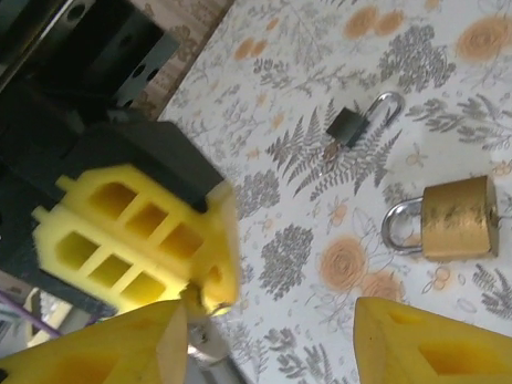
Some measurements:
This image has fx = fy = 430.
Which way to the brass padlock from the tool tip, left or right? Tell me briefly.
From the hand's current position, the brass padlock is to the right.
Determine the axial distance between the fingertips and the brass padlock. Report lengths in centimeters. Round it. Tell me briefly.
Along the tool axis, the brass padlock sits beyond the tool tip by 14 centimeters.
